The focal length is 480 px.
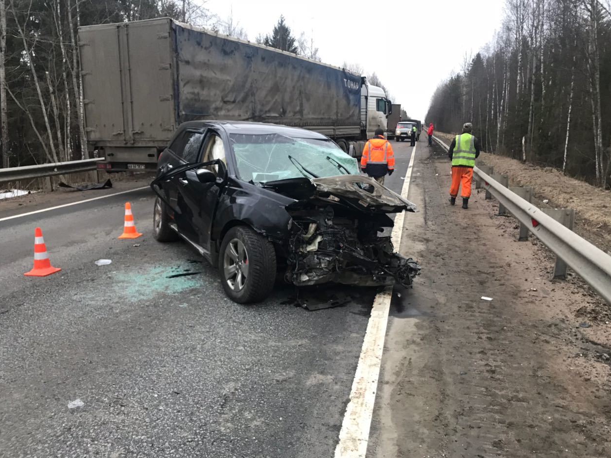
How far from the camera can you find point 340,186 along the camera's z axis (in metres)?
4.65

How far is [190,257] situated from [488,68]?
62881mm

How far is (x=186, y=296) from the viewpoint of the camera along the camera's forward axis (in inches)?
191

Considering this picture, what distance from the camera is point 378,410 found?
9.65 feet

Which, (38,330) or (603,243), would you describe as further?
(603,243)

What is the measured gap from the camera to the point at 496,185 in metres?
8.59

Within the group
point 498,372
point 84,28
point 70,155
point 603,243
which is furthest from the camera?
point 70,155

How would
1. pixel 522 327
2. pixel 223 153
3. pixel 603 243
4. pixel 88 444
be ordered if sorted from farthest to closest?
pixel 603 243, pixel 223 153, pixel 522 327, pixel 88 444

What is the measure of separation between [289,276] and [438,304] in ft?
5.00

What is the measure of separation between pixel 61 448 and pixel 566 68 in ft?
103

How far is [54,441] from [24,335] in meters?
1.67

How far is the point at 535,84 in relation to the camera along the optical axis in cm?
3909

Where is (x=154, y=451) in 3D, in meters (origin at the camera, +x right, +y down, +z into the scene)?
(-0.79, 1.17, 2.52)

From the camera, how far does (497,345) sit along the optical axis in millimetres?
3879

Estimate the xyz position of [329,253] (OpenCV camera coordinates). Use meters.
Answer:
(0.22, 0.23, 4.44)

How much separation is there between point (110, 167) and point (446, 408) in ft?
36.8

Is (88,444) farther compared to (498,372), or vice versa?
(498,372)

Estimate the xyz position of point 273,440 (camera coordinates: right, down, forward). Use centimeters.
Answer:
(-18, 116, 263)

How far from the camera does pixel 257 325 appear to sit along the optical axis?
419 centimetres

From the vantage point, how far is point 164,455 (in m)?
2.48

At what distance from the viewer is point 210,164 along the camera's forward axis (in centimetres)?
543

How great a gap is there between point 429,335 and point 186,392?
80.8 inches

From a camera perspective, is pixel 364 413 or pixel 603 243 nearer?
pixel 364 413
